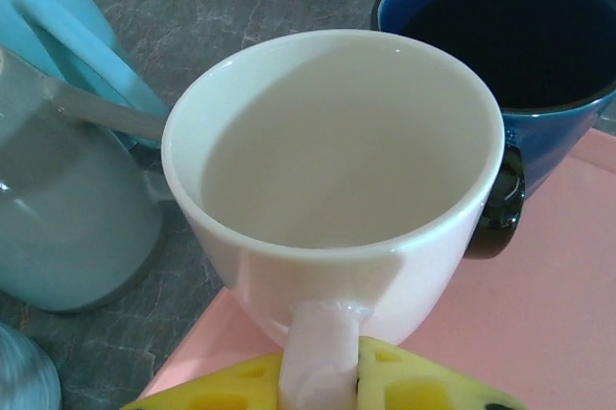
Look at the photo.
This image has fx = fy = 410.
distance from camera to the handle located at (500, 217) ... 12.0 centimetres
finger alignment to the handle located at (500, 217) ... right 5.4 centimetres, up 1.7 centimetres
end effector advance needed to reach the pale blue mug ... 11.4 centimetres
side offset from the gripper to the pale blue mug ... left 11.4 centimetres
